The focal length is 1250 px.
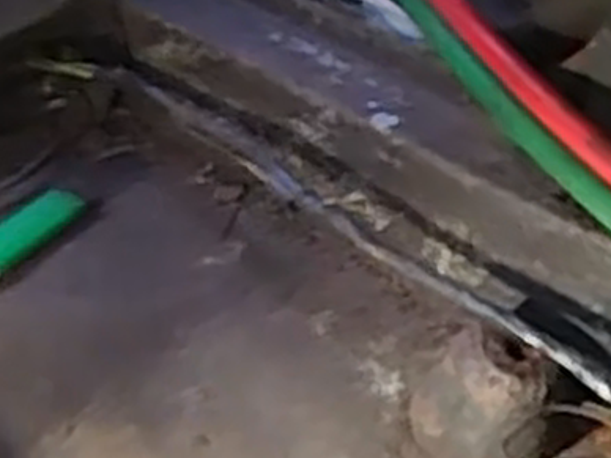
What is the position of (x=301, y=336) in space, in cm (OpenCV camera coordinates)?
(-0.2, 4.8, 57.2)

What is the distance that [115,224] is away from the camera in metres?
0.628

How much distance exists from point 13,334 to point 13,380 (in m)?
0.022

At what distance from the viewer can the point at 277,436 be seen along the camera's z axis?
0.545m

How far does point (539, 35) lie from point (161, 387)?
230mm

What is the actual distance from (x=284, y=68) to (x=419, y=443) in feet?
0.627

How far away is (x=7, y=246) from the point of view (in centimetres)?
59.4

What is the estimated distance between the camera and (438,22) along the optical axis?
58.6cm

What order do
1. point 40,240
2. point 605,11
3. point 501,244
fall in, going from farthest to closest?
point 40,240 > point 501,244 > point 605,11

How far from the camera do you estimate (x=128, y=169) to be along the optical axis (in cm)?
66.7

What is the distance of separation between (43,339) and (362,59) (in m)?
0.200

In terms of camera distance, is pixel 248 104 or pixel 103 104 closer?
pixel 248 104

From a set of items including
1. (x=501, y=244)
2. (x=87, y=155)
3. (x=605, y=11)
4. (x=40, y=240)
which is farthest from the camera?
(x=87, y=155)

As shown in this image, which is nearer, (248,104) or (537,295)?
(537,295)

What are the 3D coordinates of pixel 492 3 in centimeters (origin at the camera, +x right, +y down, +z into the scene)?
(9.2, -11.1, 60.9)

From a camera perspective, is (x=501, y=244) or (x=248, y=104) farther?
(x=248, y=104)

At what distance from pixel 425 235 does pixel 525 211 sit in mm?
61

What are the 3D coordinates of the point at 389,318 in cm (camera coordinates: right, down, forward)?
(3.9, 4.2, 58.6)

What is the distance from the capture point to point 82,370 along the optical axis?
1.852ft

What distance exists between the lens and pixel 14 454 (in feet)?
1.777

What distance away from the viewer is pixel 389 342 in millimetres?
578

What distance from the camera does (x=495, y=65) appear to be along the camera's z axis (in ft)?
1.759

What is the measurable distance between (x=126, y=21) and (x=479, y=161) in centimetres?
22.5
